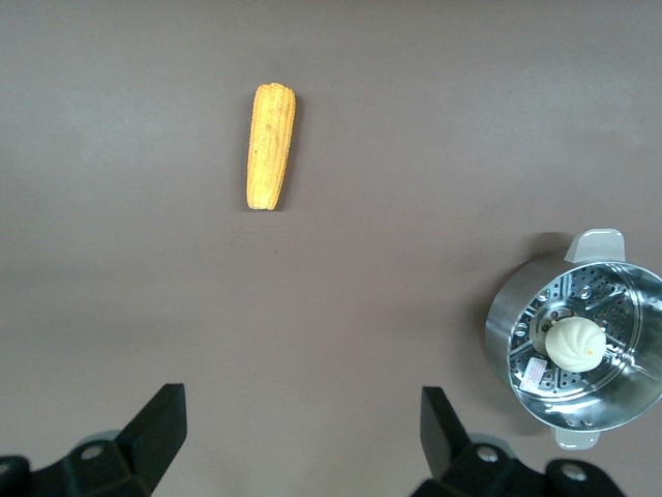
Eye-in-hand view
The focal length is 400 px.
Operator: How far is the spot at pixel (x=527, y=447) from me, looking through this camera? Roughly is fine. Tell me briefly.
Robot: Approximately 635mm.
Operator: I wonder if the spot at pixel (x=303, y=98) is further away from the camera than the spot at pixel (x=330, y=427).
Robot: no
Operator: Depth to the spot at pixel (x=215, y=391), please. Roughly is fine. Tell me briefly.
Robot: 598mm from the camera.
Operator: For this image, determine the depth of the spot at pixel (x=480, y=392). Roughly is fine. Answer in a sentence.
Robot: Its depth is about 613mm.
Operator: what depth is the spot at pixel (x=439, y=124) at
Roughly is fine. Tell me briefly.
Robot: Roughly 534mm.
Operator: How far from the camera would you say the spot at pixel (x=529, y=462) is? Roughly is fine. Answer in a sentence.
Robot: I'd say 641mm.
